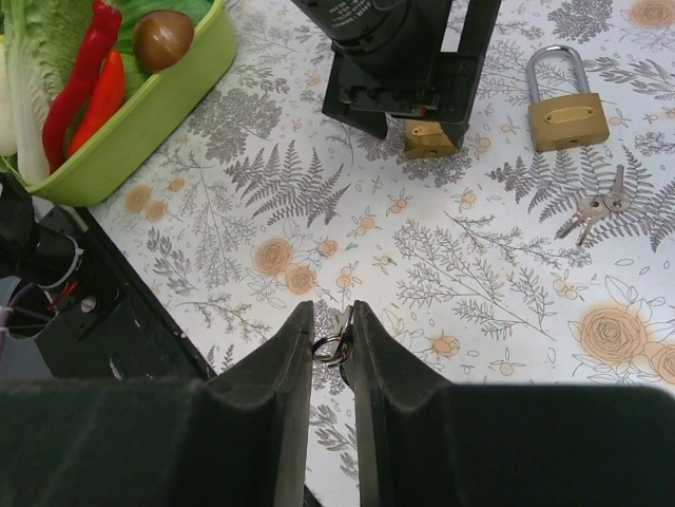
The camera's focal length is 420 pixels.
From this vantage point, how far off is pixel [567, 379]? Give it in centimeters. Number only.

29.2

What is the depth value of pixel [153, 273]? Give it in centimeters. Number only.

44.9

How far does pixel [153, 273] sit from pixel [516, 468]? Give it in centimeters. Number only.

47.0

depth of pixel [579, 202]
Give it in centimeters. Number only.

33.6

